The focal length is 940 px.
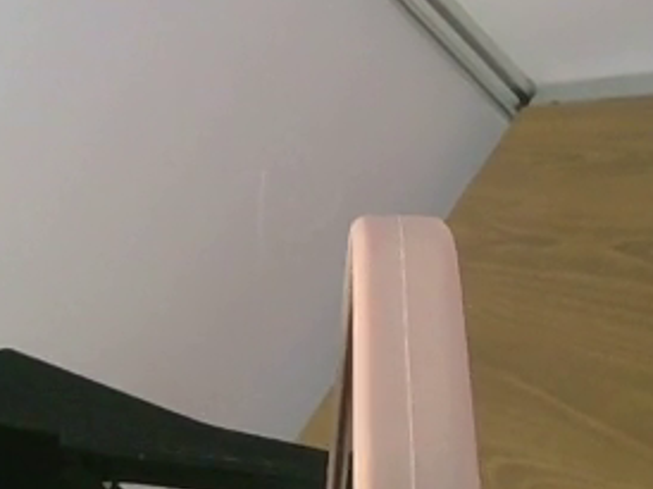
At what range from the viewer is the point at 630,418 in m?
0.497

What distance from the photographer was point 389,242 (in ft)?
0.362

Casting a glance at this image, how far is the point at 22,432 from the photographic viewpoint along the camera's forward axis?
0.168 metres

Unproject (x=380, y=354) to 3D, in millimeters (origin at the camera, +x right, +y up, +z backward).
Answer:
(6, -12, -98)

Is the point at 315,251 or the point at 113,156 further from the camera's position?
the point at 315,251

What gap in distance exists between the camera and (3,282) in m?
0.701

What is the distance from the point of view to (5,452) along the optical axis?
17.2cm

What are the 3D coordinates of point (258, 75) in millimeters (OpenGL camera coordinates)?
(-55, 135, -770)

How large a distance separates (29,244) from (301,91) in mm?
252

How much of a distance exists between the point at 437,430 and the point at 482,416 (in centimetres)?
51.5

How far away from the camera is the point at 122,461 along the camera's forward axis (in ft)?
0.556

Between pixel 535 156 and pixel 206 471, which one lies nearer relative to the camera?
pixel 206 471

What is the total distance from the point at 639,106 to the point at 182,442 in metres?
0.583

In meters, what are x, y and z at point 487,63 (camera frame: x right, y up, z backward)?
(0.140, 0.156, -0.835)

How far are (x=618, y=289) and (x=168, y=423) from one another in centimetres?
44.9

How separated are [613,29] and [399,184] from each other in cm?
22.0

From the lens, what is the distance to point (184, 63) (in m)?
0.744

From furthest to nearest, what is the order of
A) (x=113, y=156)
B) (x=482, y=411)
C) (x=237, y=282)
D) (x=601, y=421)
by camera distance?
1. (x=237, y=282)
2. (x=113, y=156)
3. (x=482, y=411)
4. (x=601, y=421)

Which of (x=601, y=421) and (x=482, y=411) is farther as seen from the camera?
(x=482, y=411)

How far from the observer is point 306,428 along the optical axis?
75.9 cm

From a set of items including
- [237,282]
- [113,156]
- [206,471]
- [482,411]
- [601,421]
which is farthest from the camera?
[237,282]

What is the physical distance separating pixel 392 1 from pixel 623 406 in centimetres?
43.5

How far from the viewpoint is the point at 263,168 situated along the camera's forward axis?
777 millimetres
